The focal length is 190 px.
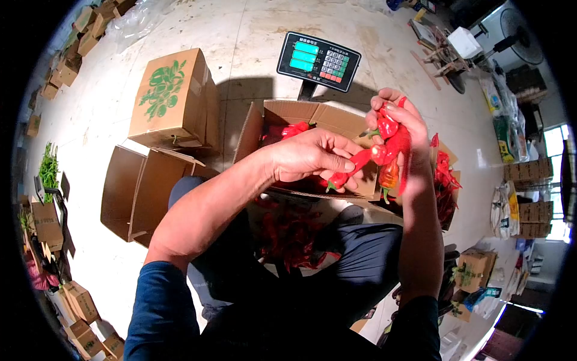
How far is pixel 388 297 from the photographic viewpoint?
0.334 meters

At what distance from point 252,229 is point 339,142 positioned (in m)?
0.553

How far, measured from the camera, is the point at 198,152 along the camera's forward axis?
0.595m

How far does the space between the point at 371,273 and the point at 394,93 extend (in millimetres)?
344

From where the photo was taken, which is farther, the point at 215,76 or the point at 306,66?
the point at 215,76

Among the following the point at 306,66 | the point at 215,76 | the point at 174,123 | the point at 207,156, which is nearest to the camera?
the point at 174,123

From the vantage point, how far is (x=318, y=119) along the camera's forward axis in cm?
48.6

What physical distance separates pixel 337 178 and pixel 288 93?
66.9cm

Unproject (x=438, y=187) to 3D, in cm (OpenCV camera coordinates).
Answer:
(56.2, 2.0, 55.5)

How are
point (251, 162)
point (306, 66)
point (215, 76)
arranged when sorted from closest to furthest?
1. point (251, 162)
2. point (306, 66)
3. point (215, 76)

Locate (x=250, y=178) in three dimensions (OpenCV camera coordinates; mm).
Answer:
(-62, -6, 262)

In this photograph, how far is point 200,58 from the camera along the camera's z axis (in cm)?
42.8

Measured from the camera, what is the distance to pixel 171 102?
0.385m

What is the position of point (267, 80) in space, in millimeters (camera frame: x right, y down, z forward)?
(-126, -489, 786)

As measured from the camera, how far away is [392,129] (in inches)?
9.16

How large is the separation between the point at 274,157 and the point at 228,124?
612mm

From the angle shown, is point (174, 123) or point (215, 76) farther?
point (215, 76)

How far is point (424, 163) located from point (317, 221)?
0.565 metres

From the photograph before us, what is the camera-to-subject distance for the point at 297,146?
0.813ft

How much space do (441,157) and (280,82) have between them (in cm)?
80.0

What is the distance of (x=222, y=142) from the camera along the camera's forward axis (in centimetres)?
74.3

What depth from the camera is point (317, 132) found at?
0.262 meters

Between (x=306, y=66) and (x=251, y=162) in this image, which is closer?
(x=251, y=162)
